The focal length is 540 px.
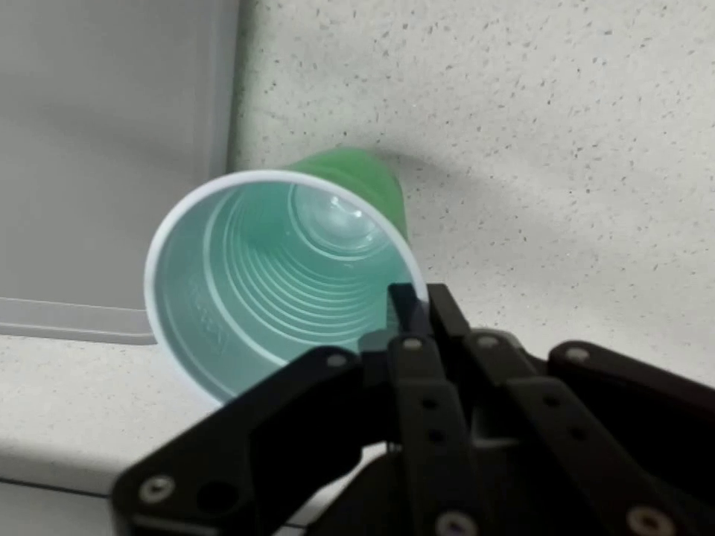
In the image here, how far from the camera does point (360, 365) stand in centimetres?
11.8

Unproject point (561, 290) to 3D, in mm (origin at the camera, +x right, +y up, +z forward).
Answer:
(142, -16, 390)

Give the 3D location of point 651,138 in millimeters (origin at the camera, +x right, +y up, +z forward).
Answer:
(161, 71, 310)

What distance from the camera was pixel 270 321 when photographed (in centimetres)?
22.1

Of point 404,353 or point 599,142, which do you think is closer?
point 404,353

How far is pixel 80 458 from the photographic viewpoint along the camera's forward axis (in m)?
0.49

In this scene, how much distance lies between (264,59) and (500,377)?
0.20m

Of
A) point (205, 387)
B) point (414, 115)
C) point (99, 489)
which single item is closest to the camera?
point (205, 387)

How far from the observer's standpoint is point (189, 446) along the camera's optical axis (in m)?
0.09

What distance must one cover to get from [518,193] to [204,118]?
0.606 feet

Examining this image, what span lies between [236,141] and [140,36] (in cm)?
6.8

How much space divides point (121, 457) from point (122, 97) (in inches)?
14.53

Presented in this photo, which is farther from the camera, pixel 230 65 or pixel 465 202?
pixel 465 202

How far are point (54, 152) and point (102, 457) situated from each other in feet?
1.09

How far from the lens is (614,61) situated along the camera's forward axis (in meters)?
0.28

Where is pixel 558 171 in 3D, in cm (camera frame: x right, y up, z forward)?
(11.5, 5.5, 31.9)

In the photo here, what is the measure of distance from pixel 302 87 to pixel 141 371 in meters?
0.27

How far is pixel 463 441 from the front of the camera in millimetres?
87

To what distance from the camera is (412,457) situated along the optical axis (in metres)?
0.08

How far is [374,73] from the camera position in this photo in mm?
269

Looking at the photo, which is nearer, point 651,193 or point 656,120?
point 656,120

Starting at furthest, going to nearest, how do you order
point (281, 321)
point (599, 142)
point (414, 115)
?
1. point (599, 142)
2. point (414, 115)
3. point (281, 321)

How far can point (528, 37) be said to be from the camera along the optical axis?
0.26m
